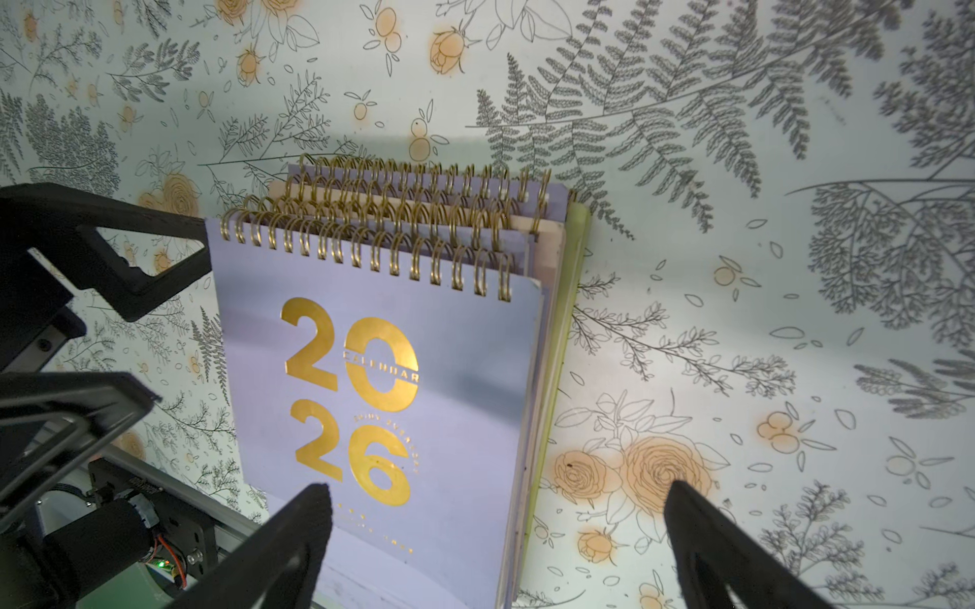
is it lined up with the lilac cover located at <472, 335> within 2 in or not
Yes.

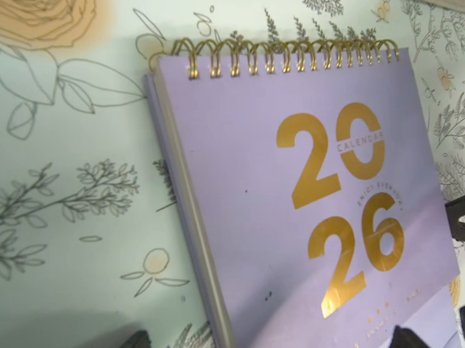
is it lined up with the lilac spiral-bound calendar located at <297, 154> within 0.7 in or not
No.

